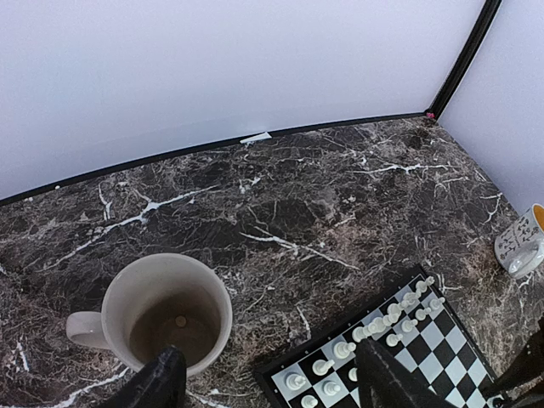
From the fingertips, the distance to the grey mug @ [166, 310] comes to 21.5 centimetres.
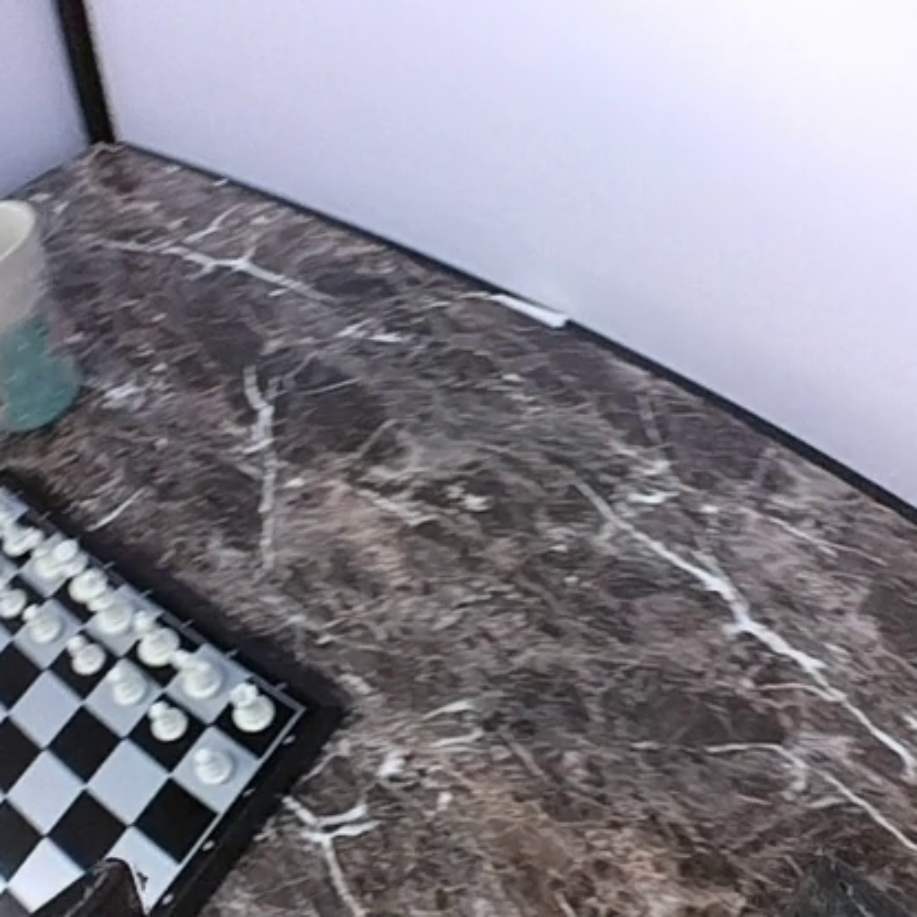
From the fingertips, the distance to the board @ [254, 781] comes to 26.1 centimetres.
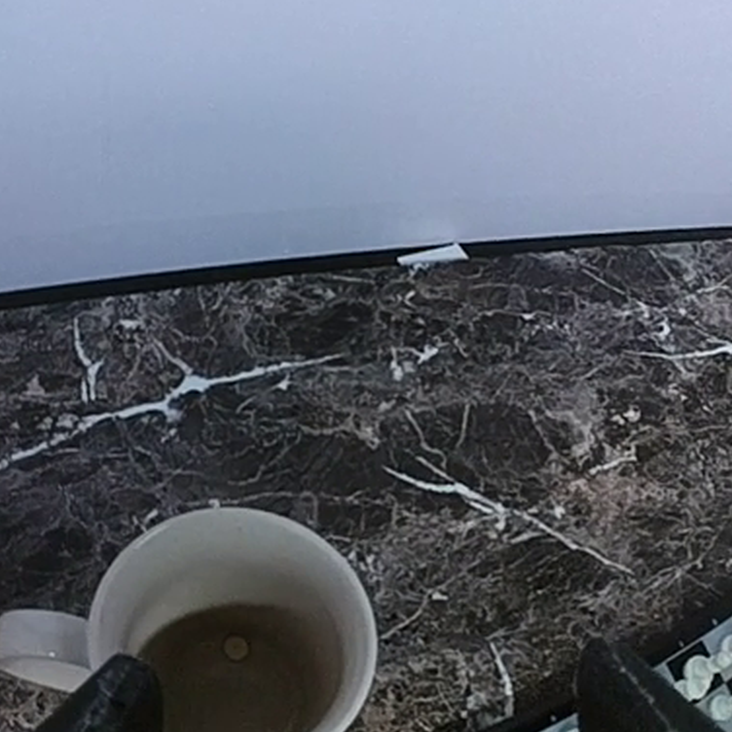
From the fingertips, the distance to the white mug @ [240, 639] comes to 24.2 centimetres.
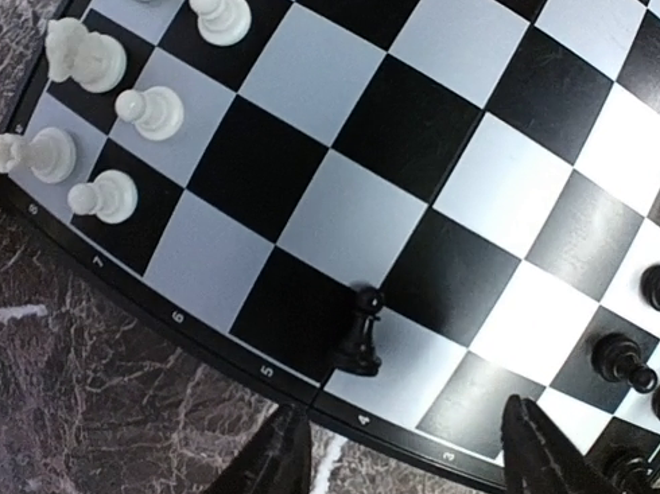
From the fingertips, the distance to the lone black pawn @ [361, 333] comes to 3.3 centimetres.
